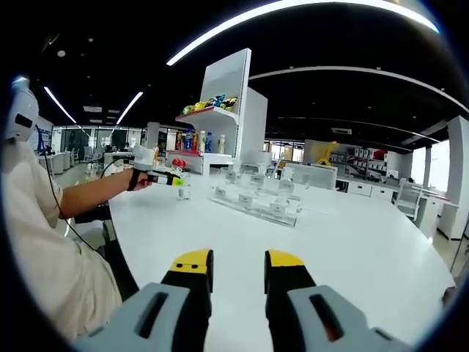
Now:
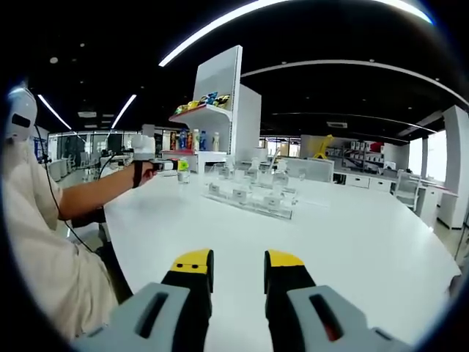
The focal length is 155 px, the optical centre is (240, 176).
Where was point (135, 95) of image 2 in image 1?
[141, 93]
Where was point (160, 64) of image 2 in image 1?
[167, 63]
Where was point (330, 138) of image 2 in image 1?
[334, 144]
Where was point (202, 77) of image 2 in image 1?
[210, 78]
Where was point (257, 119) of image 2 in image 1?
[262, 122]
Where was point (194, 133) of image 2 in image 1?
[200, 134]
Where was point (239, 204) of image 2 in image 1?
[244, 209]
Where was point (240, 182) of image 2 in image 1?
[247, 187]
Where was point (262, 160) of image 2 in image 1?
[267, 164]
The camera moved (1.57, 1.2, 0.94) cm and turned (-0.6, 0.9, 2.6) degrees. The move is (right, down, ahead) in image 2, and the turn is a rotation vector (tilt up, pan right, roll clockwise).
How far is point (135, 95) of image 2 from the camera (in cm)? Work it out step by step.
In image 1: (141, 93)
Lens distortion: too large to triangulate
Depth: about 337.2 cm
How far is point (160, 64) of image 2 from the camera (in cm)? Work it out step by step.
In image 1: (167, 63)
Lens distortion: too large to triangulate
Depth: about 198.6 cm
